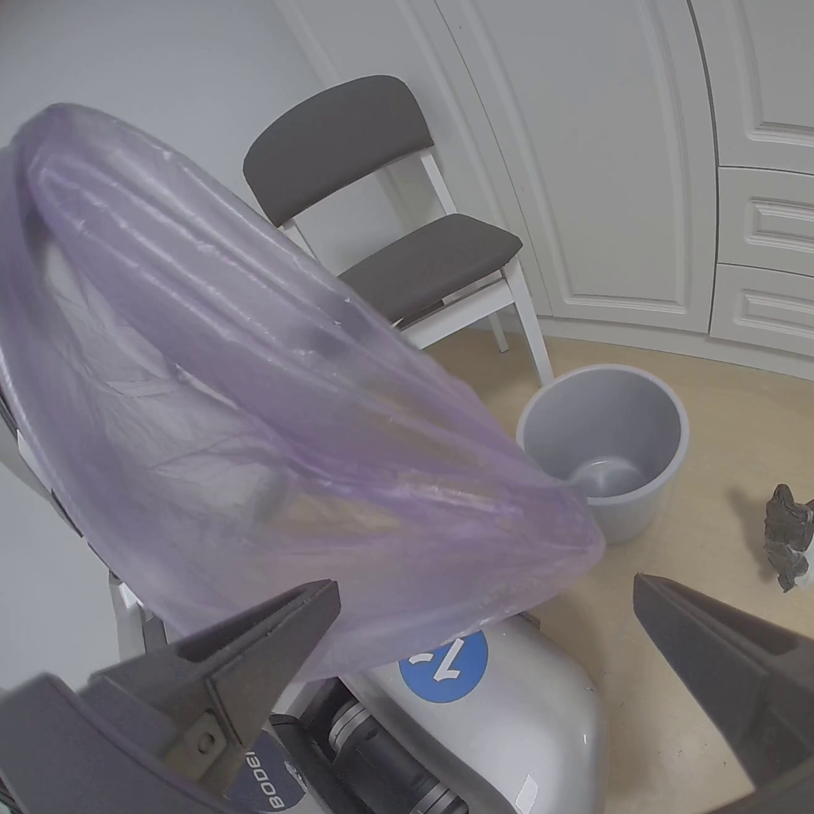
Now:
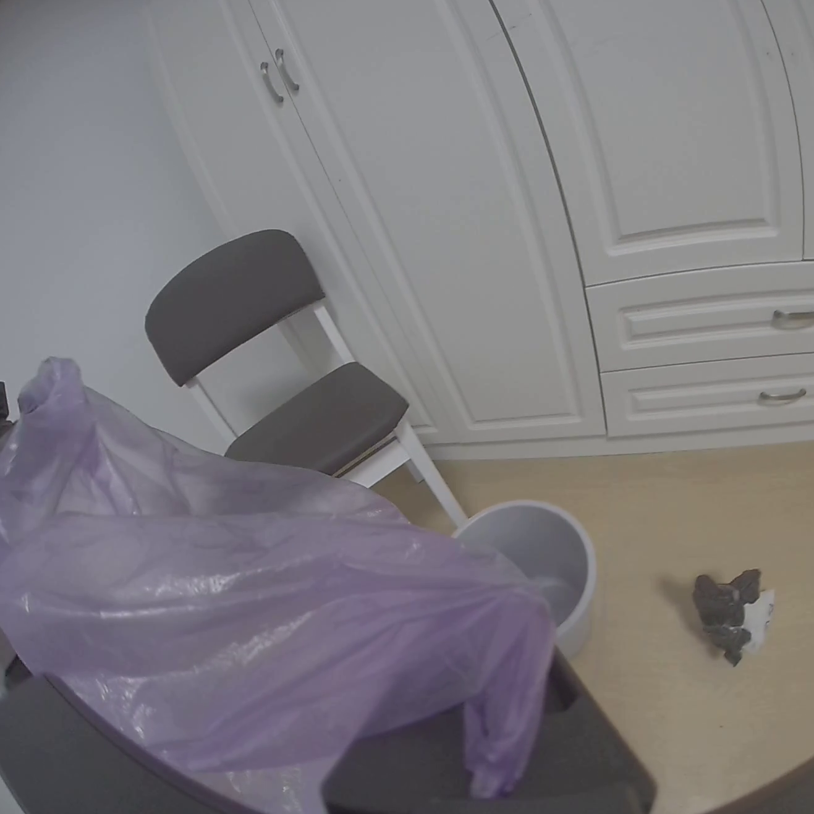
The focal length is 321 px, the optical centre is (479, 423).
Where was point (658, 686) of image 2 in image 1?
[703, 592]
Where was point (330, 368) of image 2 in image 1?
[430, 219]
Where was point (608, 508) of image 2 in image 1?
[694, 408]
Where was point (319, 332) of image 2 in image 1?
[422, 184]
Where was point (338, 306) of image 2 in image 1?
[445, 160]
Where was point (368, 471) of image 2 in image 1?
[463, 311]
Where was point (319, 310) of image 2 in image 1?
[426, 158]
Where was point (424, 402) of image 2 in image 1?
[524, 267]
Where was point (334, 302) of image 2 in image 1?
[441, 155]
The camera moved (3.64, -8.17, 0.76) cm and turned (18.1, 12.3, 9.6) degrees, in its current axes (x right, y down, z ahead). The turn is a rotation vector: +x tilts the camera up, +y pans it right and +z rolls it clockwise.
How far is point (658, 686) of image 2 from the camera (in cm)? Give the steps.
Match in image 1: (703, 592)
Lens distortion: too large to triangulate
Depth ≈ 38.4 cm
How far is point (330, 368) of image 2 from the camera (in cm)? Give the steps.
Match in image 1: (430, 219)
Lens distortion: too large to triangulate
Depth ≈ 84.7 cm
